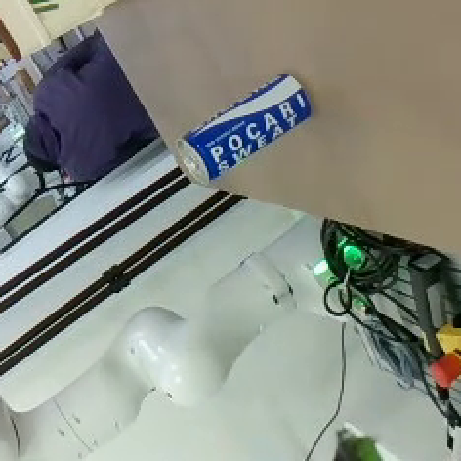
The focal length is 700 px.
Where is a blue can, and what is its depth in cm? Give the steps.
Position in the image: (247, 127)
Edge pixels: (230, 107), (259, 151)
Span in pixels = sqrt((259 - 230)^2 + (151 - 107)^2) = 53 px
Physical span: about 5.1 cm
Distance from the camera = focal length * physical span / span in pixels = 700 * 5.1 / 53 = 67.4 cm
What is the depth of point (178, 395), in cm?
103.5
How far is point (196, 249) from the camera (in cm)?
176.8
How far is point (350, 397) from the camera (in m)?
1.429
